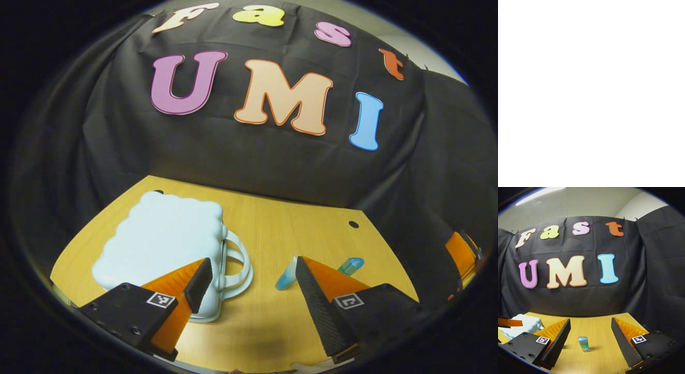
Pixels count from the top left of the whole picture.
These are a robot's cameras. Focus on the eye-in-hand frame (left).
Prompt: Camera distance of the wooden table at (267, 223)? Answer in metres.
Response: 0.573 metres

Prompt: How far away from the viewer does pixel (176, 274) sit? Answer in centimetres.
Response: 10.4 centimetres

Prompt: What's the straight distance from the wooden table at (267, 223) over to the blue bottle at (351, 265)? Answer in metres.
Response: 0.379 metres

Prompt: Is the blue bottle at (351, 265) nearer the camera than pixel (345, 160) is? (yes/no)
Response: yes

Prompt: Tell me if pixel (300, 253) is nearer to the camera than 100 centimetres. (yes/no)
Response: yes

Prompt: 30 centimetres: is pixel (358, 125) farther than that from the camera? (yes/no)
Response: yes

